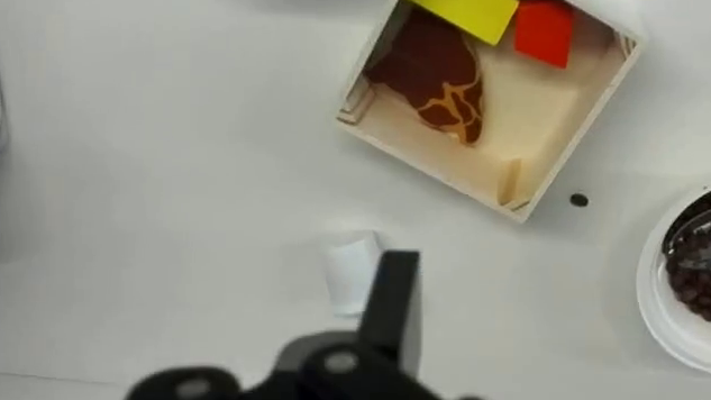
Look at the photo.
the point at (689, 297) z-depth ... 530 mm.
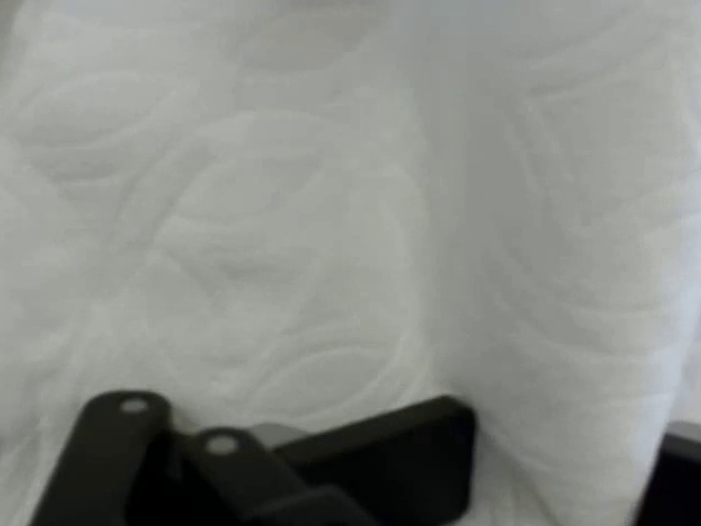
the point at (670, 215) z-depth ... 139 mm.
